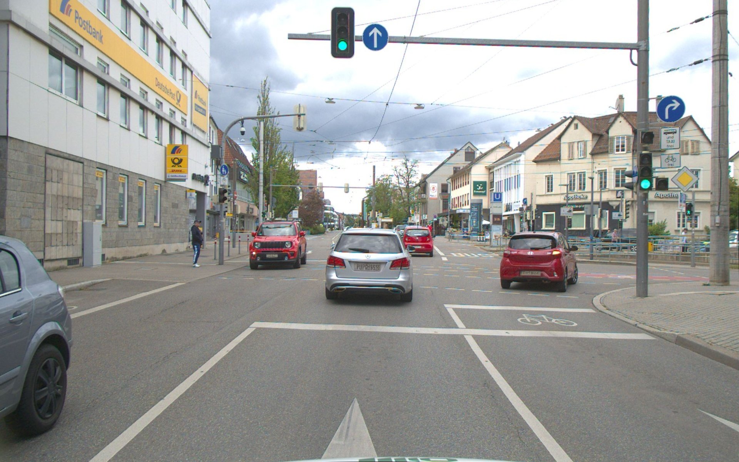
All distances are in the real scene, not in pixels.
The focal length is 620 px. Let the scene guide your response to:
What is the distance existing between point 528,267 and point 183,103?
2392cm

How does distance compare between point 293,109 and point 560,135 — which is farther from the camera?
point 560,135

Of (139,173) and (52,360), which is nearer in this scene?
(52,360)

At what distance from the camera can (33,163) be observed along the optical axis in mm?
17486

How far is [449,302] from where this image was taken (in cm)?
1296

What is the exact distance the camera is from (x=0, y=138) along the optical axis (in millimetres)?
16269

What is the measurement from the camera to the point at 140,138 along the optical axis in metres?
26.7

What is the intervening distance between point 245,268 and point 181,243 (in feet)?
40.2

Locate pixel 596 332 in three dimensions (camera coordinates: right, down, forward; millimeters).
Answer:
(3436, 1568, 9687)

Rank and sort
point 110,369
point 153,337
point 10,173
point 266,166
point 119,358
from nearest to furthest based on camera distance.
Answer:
1. point 110,369
2. point 119,358
3. point 153,337
4. point 10,173
5. point 266,166

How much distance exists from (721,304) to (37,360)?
1214cm

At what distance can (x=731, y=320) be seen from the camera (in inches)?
414

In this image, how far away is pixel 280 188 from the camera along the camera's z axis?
75.9 metres

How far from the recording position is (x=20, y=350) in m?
4.12

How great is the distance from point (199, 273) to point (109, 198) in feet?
20.0

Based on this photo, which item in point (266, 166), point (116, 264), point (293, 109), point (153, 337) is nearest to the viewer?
point (153, 337)

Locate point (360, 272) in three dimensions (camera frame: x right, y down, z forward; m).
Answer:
(-0.28, 0.82, 11.86)

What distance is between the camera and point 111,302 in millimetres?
12494

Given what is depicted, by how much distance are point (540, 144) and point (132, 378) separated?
73.0 metres

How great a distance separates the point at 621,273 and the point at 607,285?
5.45m

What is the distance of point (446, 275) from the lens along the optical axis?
64.8 ft

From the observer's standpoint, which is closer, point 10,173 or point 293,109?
point 10,173

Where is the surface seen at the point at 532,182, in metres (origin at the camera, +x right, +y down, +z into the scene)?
(18.94, -5.12, 74.83)
